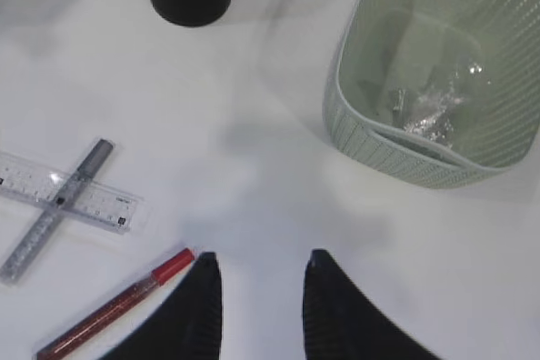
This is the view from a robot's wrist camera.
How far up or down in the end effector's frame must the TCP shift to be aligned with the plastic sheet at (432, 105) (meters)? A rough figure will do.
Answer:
Down 0.03 m
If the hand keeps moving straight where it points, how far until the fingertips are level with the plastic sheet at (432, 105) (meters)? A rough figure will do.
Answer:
~0.26 m
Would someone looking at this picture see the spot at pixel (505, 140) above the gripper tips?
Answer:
Yes
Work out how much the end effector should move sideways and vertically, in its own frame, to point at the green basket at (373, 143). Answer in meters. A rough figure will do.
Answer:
Right 0.09 m and down 0.05 m
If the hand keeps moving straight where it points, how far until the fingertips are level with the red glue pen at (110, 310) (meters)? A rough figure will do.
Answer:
~0.16 m
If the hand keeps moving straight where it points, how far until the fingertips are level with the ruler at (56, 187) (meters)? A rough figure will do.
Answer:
~0.23 m
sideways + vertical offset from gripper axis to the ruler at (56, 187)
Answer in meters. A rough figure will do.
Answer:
Left 0.16 m and down 0.09 m
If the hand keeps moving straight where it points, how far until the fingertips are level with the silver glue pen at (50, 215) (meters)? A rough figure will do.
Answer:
~0.21 m
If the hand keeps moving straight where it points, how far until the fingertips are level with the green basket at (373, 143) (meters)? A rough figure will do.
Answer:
~0.21 m
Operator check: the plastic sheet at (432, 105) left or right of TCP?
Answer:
Right
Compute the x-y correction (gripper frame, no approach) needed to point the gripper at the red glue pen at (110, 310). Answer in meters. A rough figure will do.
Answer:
Left 0.11 m and down 0.16 m
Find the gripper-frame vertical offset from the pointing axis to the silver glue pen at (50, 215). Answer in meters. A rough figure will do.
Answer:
Down 0.11 m
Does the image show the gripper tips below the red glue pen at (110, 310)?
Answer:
No
